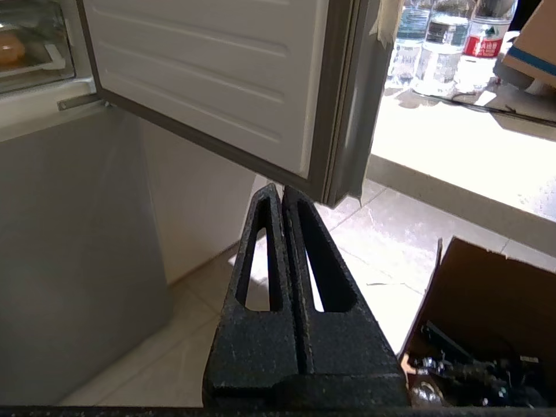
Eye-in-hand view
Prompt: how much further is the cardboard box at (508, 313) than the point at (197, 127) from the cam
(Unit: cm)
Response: The cardboard box at (508, 313) sits 47 centimetres further back.

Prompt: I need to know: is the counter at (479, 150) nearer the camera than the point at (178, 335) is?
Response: Yes

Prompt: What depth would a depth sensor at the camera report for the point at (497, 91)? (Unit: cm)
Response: Close to 72 centimetres.

